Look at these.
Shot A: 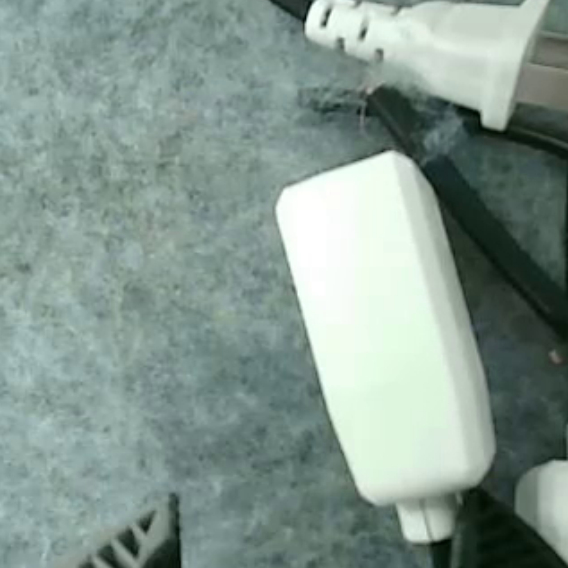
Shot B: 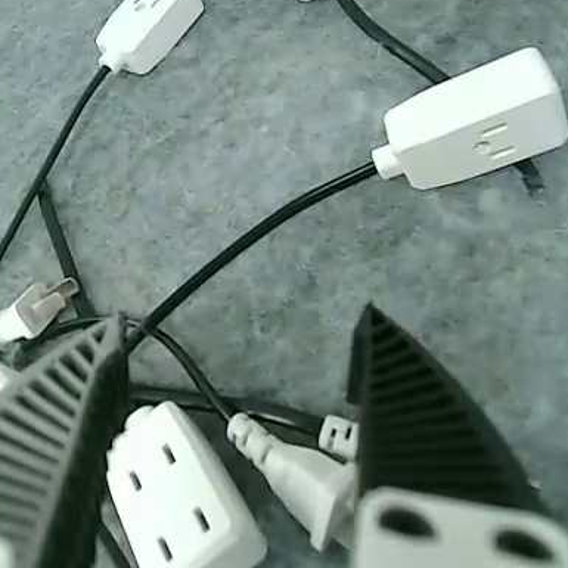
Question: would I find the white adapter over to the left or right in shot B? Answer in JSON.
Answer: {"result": "left"}

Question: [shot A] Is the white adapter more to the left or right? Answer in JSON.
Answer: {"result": "right"}

